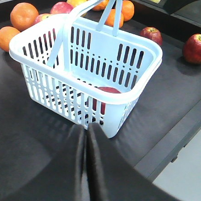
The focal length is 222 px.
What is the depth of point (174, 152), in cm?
36.8
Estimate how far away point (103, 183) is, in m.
0.065
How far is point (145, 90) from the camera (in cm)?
56.3
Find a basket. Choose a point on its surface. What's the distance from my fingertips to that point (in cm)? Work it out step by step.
Where the fingertips would meet: pixel (87, 139), depth: about 12.0 cm
Basket: pixel (51, 90), depth: about 45.3 cm
Ahead = object depth - fingertip depth = 45.3 - 12.0 = 33.3 cm
Right of the fingertips: about -7.3 cm
Down from the fingertips: about -1.7 cm
Straight-line distance = sqrt(ahead^2 + right^2 + down^2) = sqrt(33.3^2 + (-7.3)^2 + (-1.7)^2) = 34.1 cm
